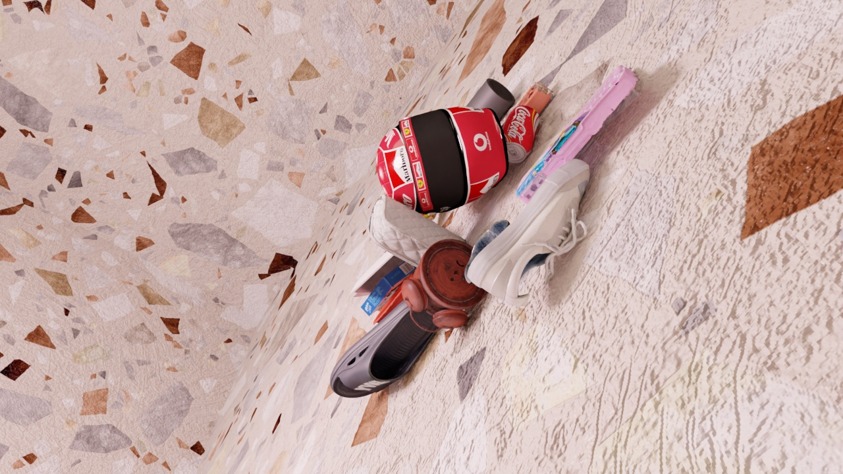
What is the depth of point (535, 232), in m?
0.769
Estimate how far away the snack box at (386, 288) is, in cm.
133.3
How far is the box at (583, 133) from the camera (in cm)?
90.7
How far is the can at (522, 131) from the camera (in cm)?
114.0
